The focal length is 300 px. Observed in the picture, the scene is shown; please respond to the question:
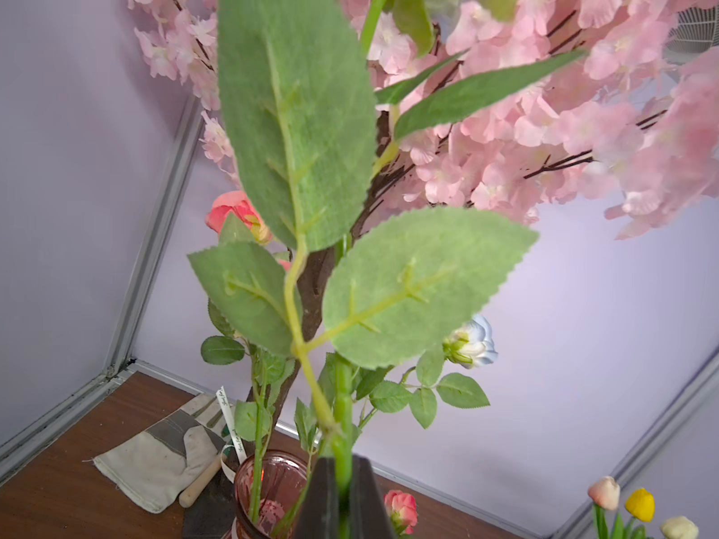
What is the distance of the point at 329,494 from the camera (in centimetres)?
7.2

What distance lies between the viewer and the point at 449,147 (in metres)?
0.269

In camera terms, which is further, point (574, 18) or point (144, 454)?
point (144, 454)

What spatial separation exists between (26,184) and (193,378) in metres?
0.467

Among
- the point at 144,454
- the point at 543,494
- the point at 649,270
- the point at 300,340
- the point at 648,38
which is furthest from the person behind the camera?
the point at 543,494

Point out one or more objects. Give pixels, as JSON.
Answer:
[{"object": "ribbon tag", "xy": [229, 420]}]

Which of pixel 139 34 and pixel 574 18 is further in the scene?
pixel 139 34

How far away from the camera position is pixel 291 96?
66mm

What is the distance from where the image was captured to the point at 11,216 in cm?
29.6

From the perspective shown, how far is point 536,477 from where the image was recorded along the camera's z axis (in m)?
0.770

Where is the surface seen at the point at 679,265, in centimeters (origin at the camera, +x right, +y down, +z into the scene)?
(66.6, -0.7, 67.9)

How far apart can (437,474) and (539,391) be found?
12.31 inches

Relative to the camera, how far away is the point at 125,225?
0.482 m

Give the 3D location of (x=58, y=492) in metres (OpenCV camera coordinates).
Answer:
(-0.392, 0.269, 0.347)

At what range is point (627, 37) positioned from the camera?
224mm

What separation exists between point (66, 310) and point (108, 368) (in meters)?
0.204

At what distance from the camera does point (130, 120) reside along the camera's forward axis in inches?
16.02

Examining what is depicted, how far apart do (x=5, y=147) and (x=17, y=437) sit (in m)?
0.389
